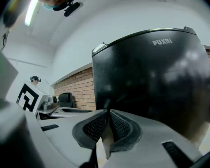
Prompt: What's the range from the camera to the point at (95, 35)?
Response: 66.7 centimetres

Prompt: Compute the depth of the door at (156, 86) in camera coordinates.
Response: 9.4 centimetres

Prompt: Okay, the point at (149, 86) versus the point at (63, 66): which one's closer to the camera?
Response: The point at (149, 86)

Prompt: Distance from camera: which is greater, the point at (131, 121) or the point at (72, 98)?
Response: The point at (72, 98)

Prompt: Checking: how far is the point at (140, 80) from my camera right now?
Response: 10.6 centimetres

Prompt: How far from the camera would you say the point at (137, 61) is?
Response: 10.1 centimetres

